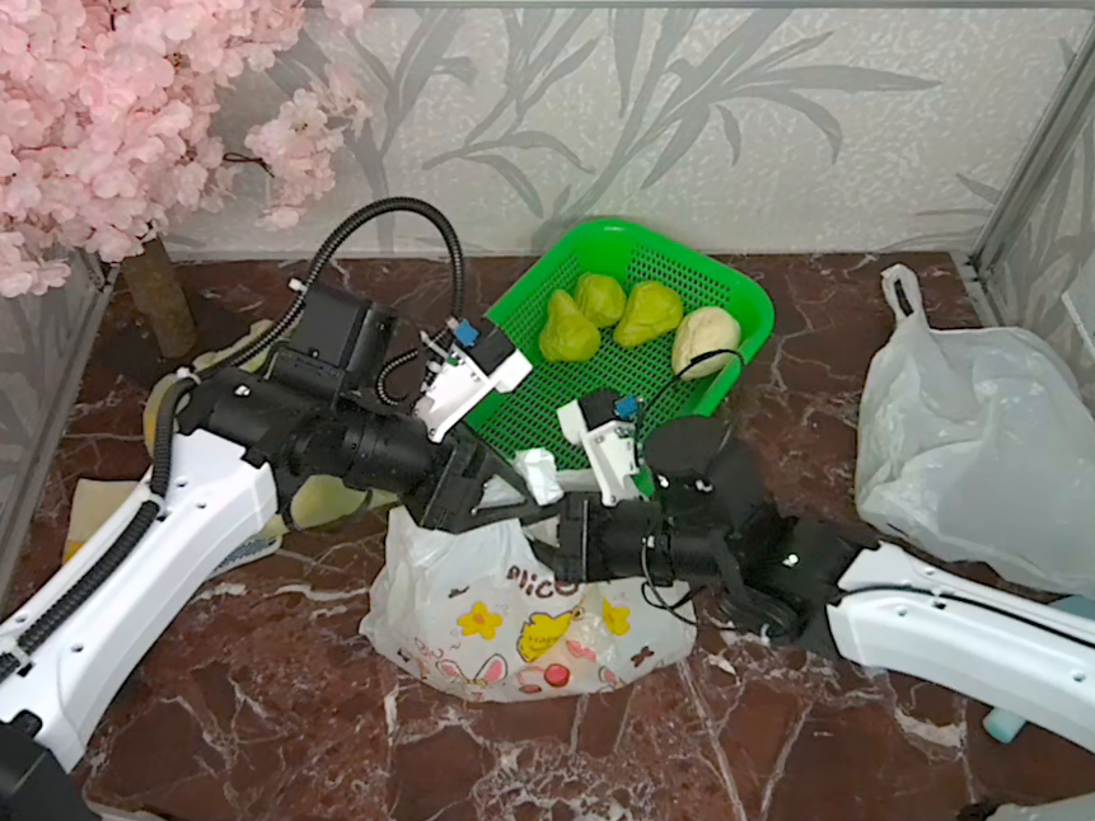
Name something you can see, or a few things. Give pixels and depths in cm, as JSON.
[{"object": "green pear with stem", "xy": [566, 337], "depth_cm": 107.1}, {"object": "pink cherry blossom tree", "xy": [50, 20], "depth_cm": 73.2}]
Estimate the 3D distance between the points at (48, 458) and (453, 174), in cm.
58.1
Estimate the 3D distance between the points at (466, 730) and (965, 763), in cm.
44.8
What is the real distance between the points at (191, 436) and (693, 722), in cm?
56.2
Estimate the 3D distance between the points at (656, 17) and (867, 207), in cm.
41.4
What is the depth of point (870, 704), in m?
0.867
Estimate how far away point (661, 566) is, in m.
0.670
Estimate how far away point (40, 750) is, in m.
0.404
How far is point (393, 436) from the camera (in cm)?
65.4
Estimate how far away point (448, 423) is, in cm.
66.3
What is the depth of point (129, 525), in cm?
49.2
